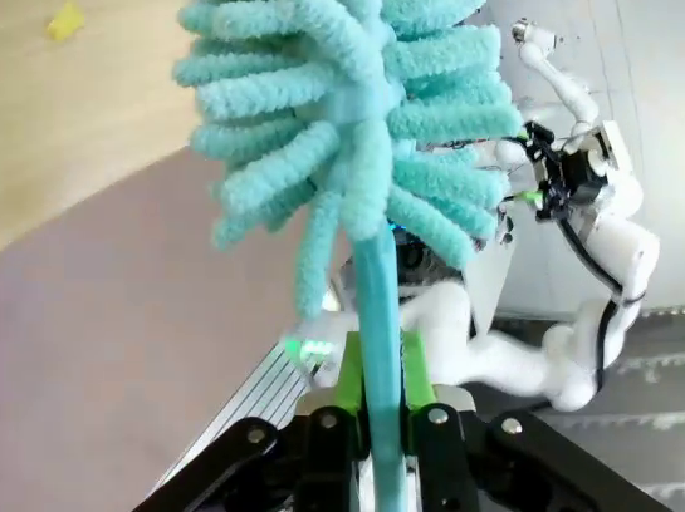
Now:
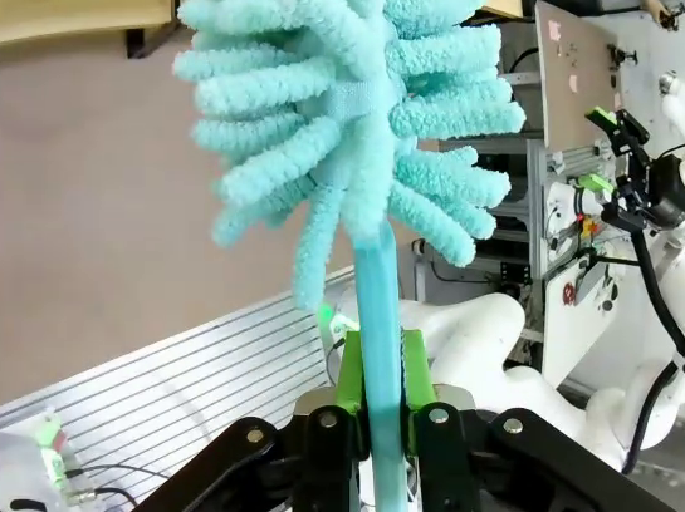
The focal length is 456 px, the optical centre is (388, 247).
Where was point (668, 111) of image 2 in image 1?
[526, 57]
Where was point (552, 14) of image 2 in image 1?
out of view
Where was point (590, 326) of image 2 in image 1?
[499, 261]
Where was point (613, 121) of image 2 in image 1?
[528, 133]
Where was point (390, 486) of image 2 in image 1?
moved
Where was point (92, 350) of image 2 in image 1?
[139, 483]
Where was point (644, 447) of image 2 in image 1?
[605, 367]
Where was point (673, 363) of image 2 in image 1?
[611, 301]
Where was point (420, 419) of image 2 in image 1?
on the gripper
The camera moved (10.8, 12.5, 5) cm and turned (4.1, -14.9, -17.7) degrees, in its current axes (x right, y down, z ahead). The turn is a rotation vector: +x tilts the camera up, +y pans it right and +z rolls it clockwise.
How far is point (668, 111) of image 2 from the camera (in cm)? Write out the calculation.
In image 1: (526, 57)
Lens distortion: too large to triangulate
Depth by eye ≈ 143.0 cm
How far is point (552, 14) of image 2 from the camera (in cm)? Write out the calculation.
In image 1: out of view, so can't triangulate
Depth by eye ≈ 156.8 cm
